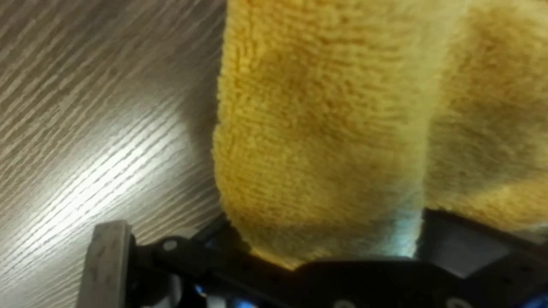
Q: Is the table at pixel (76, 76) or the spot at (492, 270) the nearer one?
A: Closer: the spot at (492, 270)
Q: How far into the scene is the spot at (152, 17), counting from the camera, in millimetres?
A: Depth: 97 millimetres.
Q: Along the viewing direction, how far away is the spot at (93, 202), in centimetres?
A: Roughly 15.3 centimetres from the viewpoint.
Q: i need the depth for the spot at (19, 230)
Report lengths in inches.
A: About 7.0 inches.
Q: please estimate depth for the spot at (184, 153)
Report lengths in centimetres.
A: Around 12.9 centimetres.
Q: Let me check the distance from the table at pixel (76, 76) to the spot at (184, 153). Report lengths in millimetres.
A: Somewhere around 46 millimetres.
